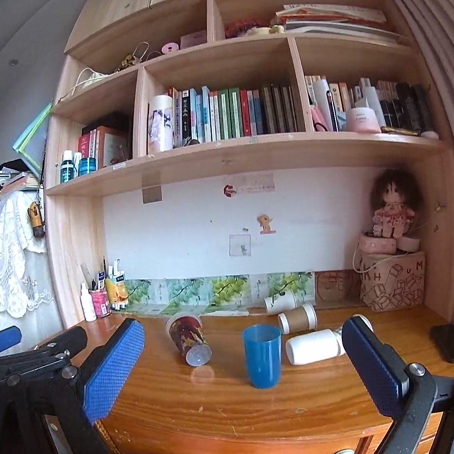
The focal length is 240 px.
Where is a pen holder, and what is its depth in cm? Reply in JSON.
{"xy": [99, 302], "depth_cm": 71.6}
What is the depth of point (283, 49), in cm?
43.9
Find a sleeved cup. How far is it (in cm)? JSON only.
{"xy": [298, 317], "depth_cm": 54.0}
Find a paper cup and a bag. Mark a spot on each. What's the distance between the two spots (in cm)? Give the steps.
Paper cup: pixel (280, 302), depth ≈ 66.7 cm
Bag: pixel (393, 284), depth ≈ 58.0 cm
Offset across the image ≈ 32.5 cm
Depth offset = 66.7 - 58.0 = 8.7 cm
Distance = √(offset across the image² + depth offset²) = √(32.5² + 8.7²) = 33.6 cm
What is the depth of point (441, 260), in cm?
48.3
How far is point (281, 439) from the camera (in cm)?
24.1
